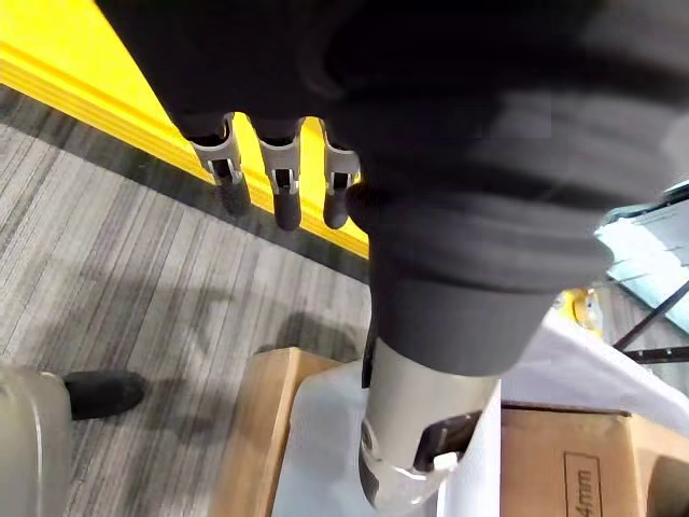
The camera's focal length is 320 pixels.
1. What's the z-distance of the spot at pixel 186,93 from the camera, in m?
Approx. 0.076 m
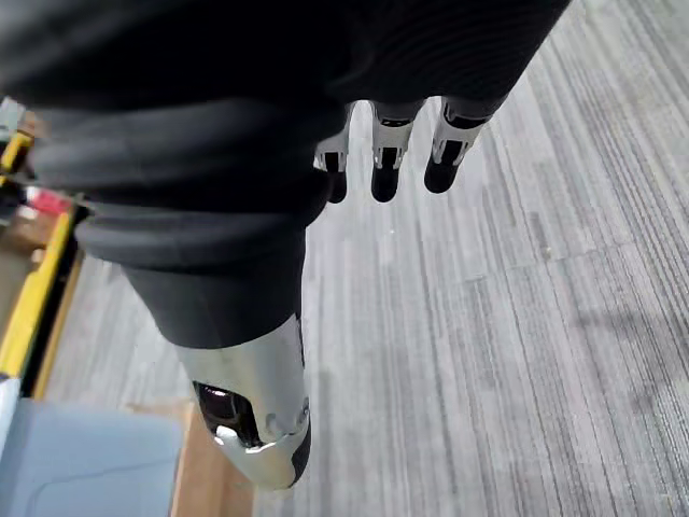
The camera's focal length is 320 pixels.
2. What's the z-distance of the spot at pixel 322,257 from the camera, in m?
Approx. 0.866 m
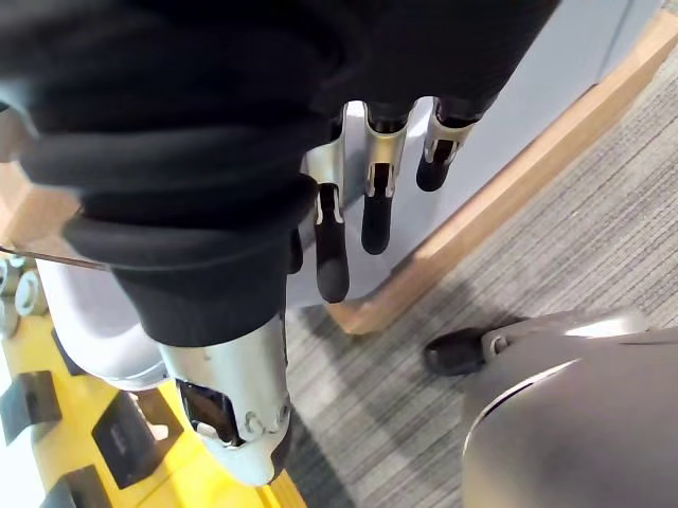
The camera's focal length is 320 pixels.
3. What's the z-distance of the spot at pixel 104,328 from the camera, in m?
Approx. 0.194 m
